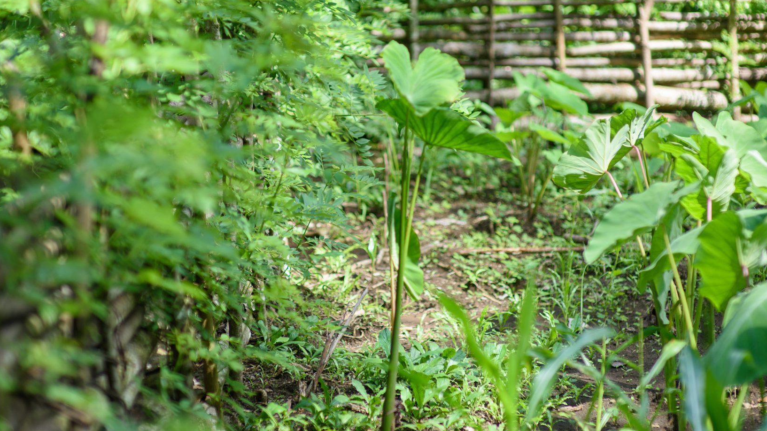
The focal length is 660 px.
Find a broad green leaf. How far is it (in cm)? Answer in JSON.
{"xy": [447, 130], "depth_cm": 174.4}
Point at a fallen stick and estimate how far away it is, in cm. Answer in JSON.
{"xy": [520, 250], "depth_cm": 295.7}
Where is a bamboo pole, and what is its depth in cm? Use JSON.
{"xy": [635, 96], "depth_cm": 460.7}
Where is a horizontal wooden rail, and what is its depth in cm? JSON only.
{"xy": [635, 74], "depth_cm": 463.7}
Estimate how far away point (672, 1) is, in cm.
462.4
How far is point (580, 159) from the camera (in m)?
2.035
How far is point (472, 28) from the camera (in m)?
4.556
